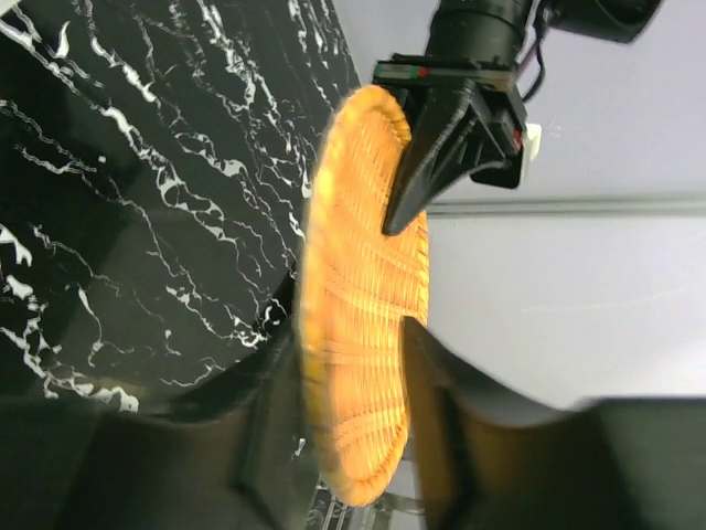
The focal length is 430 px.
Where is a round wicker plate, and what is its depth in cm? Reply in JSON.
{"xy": [364, 278], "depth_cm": 21.0}
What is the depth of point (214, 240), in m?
0.376
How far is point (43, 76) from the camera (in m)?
0.242
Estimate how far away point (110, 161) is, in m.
0.282
